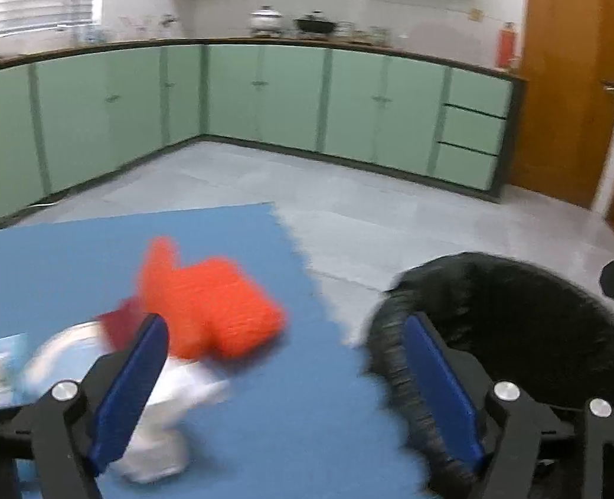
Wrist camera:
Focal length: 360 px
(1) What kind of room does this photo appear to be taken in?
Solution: It appears to be a kitchen with cabinets along the walls.
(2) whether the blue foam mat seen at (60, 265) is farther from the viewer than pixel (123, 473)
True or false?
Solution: true
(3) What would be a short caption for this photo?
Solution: Gripper near crumpled items and a black-lined bin
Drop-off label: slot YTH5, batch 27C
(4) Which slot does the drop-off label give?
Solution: YTH5
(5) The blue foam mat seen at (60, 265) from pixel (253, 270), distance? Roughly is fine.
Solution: The distance is about 0.2 metres.
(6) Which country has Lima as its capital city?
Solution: Peru
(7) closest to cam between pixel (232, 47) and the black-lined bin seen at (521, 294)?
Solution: The black-lined bin seen at (521, 294).
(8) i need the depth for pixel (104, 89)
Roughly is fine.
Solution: That's 1.6 metres.
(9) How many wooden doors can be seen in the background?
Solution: One
